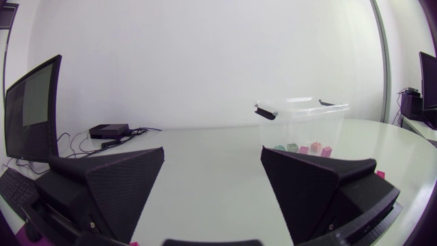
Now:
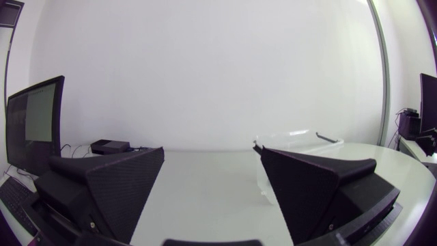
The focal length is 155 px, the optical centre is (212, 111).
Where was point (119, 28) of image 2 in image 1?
[115, 13]
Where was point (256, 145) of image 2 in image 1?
[258, 108]
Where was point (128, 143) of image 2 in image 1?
[126, 125]
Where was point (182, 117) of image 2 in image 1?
[181, 94]
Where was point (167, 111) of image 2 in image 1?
[165, 89]
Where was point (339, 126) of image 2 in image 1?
[341, 101]
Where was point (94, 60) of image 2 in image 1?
[91, 46]
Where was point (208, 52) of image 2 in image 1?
[205, 28]
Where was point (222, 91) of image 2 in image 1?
[220, 65]
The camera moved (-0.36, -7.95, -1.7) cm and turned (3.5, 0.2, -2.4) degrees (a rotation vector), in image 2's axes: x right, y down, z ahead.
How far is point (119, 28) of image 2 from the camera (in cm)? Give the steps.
Match in image 1: (115, 13)
Lens distortion: too large to triangulate
Depth by eye ≈ 72.9 cm
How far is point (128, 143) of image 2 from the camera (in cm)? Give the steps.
Match in image 1: (126, 125)
Lens distortion: too large to triangulate
Depth by eye ≈ 78.4 cm
